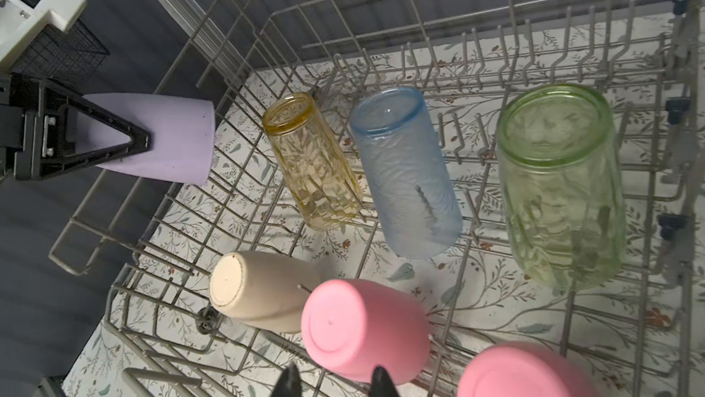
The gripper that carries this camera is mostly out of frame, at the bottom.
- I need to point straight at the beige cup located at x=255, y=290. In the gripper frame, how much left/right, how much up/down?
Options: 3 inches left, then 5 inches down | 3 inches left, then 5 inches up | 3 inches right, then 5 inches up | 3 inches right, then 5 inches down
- 3 inches left, then 5 inches down
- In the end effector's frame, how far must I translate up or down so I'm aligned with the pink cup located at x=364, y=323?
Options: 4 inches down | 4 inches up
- 4 inches down
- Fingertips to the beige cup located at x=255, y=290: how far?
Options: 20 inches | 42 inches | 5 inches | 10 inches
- 10 inches
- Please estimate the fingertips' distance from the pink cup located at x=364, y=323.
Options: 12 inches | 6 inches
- 6 inches
